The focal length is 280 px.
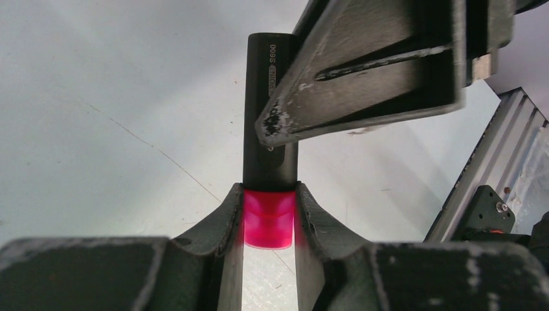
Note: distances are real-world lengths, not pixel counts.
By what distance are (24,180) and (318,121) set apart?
0.789 ft

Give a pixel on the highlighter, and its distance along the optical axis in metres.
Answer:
[270, 170], 0.133 metres

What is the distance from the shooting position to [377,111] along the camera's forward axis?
0.371 feet

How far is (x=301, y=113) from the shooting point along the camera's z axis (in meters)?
0.114

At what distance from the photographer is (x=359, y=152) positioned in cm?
33.3

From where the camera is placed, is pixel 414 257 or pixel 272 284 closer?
pixel 414 257

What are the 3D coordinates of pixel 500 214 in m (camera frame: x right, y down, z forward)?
(0.307, 0.080, 0.378)

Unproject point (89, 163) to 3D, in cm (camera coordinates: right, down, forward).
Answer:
(-15.9, 0.6, 23.4)

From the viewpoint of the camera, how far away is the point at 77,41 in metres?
0.250

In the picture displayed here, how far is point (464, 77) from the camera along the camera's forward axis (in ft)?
0.325

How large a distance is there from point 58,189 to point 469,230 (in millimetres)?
445

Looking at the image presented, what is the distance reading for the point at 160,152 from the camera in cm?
25.5

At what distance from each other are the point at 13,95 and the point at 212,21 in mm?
190

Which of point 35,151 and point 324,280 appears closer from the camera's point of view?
point 324,280

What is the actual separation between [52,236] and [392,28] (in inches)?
10.59

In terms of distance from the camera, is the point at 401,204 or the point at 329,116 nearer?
the point at 329,116

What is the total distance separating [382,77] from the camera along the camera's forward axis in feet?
0.359

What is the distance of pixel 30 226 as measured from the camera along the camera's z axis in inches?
8.36
